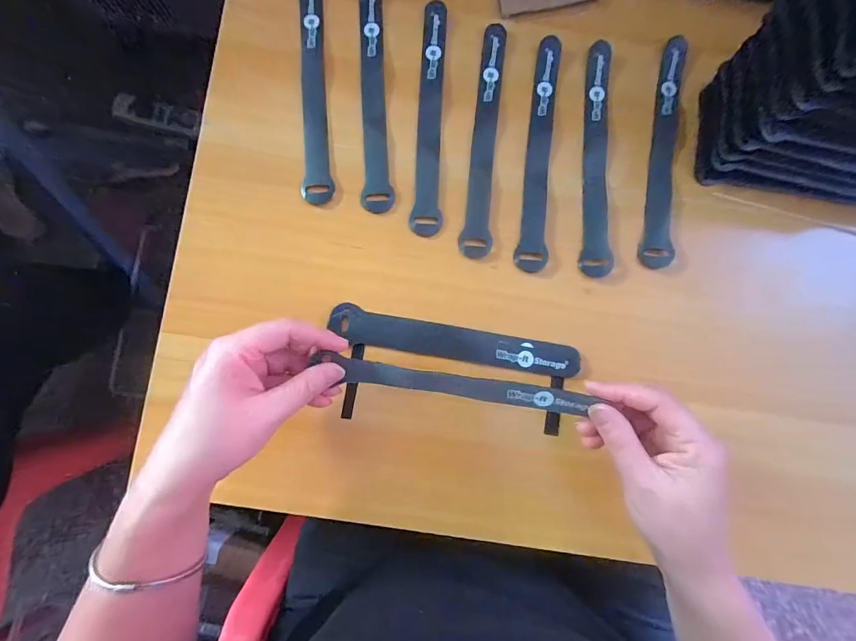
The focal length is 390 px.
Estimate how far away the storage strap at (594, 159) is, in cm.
33.2
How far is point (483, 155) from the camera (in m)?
0.328
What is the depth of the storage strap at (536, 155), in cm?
33.0
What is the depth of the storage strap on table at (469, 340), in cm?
30.7
